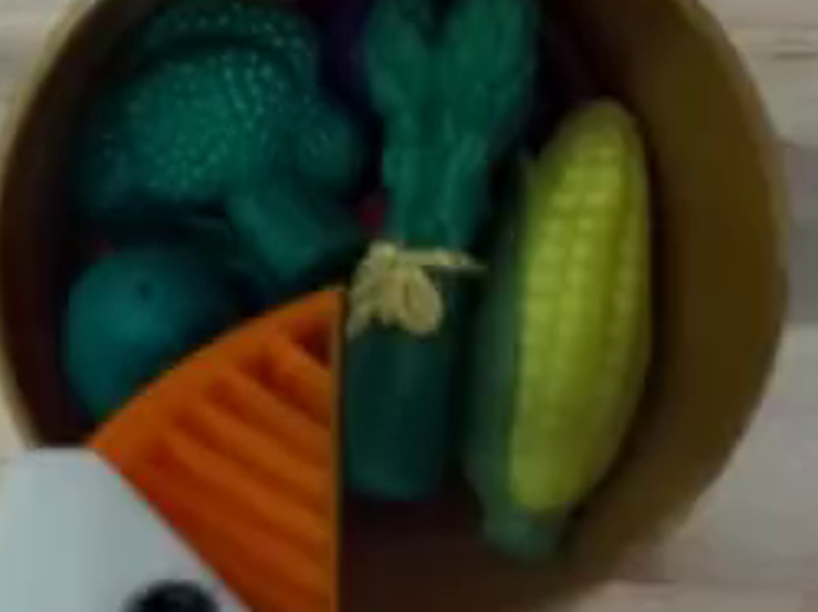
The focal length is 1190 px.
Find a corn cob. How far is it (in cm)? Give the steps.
Location: (570, 306)
Endpoints: (478, 319), (650, 338)
Apparent size = sqrt((650 - 478)^2 + (338 - 319)^2) = 173 px
Real size ≈ 3.6 cm
Depth = focal length * real size / apparent size = 1190 * 3.6 / 173 = 24.8 cm
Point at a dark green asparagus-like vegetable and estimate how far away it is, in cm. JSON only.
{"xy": [426, 194], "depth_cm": 24.1}
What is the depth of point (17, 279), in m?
0.23
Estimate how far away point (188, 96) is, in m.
0.23
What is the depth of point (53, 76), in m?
0.22
